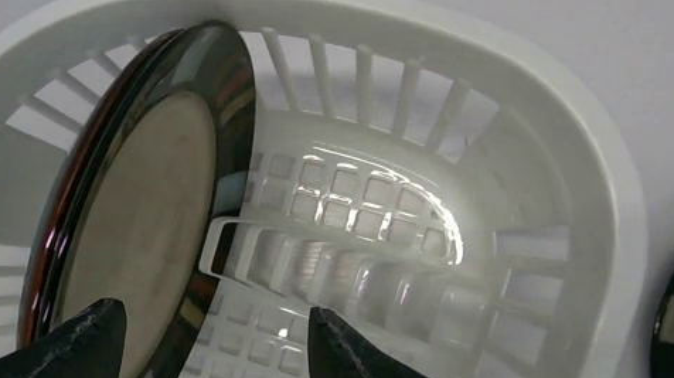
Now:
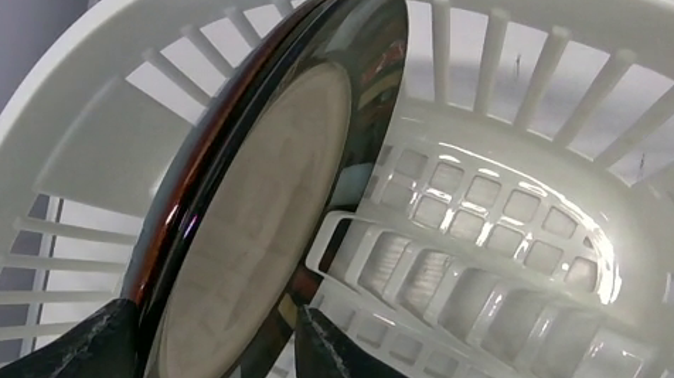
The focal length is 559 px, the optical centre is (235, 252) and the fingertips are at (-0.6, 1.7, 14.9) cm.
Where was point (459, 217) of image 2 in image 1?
[329, 208]
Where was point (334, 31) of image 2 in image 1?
[175, 70]
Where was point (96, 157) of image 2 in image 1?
out of view
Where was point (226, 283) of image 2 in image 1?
[130, 296]
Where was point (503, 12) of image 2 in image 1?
[317, 36]
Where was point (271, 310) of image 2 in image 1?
[174, 314]
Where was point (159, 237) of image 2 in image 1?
[42, 260]
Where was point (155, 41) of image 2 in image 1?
[28, 87]
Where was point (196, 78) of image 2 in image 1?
[70, 113]
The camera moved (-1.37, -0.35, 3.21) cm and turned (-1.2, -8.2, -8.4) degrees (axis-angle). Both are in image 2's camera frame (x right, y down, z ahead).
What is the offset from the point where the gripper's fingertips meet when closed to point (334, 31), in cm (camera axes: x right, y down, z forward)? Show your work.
Match in image 1: (175, 70)
Lens distortion: small
With the camera's turn undone = (175, 70) rotated by (1.2, 8.2, 8.4) degrees = (283, 56)
Parallax in x = 283 - 334 = -51 px
Pixels from centre = 283 - 235 = 48 px
Depth = (focal length * move right - pixels from centre * move ahead) / parallax = (559 * (-1.37) - 48 * 3.21) / (-51) = (-765.83 - 154.08) / (-51) = -919.91 / (-51) = 18.0 cm
Right of the camera = (x - centre x) * depth / focal length = (334 - 235) * 18.0 / 559 = 3.2 cm
Down from the camera = (y - centre y) * depth / focal length = (31 - 252) * 18.0 / 559 = -7.1 cm
From the fingertips = (right, down, depth) - fingertips = (3.2, -7.1, 18.0) - (-0.6, 1.7, 14.9) = (3.8, -8.8, 3.1) cm
Would the fingertips close on that exact spot? no
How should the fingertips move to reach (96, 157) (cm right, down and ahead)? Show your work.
Match in image 1: out of view, so can't triangulate
Depth by eye: about 29.5 cm
Right of the camera = (x - centre x) * depth / focal length = (96 - 235) * 29.5 / 559 = -7.3 cm
Down from the camera = (y - centre y) * depth / focal length = (157 - 252) * 29.5 / 559 = -5.0 cm
From the fingertips = (right, down, depth) - fingertips = (-7.3, -5.0, 29.5) - (-0.6, 1.7, 14.9) = (-6.7, -6.7, 14.6) cm
Would the fingertips close on that exact spot? no
